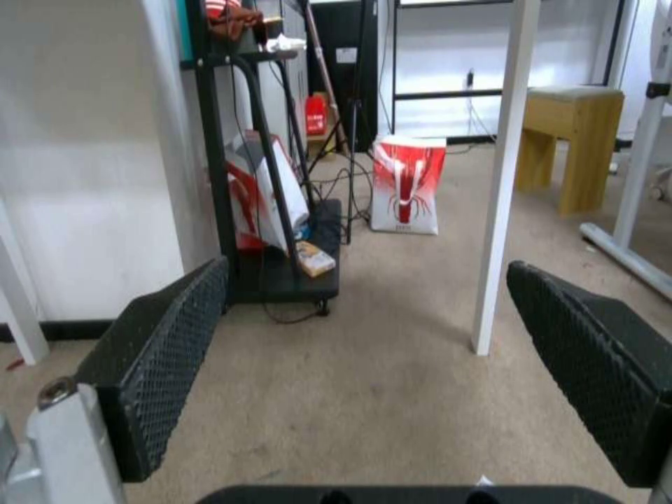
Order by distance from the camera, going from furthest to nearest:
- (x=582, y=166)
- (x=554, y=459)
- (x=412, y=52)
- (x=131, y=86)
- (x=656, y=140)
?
(x=412, y=52)
(x=582, y=166)
(x=656, y=140)
(x=131, y=86)
(x=554, y=459)

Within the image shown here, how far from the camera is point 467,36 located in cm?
257.9

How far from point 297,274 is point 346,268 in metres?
0.254

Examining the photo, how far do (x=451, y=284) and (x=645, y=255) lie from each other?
77.2 cm

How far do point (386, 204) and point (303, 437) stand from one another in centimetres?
90.5

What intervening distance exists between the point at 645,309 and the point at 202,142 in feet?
4.477

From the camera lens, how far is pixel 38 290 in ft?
3.119

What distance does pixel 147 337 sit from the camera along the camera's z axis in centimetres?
7.2

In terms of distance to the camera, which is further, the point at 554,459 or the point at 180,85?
the point at 180,85

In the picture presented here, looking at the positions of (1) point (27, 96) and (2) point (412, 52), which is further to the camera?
(2) point (412, 52)

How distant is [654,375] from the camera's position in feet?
0.231

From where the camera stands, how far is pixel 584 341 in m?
0.085

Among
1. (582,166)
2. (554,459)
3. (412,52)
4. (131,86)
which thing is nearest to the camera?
(554,459)

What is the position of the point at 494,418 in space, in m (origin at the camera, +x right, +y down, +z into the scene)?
(0.331, 0.262, 0.708)

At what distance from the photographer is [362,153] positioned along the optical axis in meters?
2.774

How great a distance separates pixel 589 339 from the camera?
0.084m

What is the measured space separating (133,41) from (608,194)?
6.931ft

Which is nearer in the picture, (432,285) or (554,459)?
(554,459)

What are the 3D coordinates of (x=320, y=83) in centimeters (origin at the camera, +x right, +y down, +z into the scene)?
(-13.5, -100.8, 269.0)

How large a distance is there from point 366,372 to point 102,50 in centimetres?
83.1

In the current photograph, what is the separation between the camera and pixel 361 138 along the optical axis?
9.051 ft

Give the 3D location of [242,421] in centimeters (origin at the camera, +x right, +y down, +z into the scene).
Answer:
(-20.9, 28.0, 74.6)

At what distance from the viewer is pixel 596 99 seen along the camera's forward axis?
56.71 inches
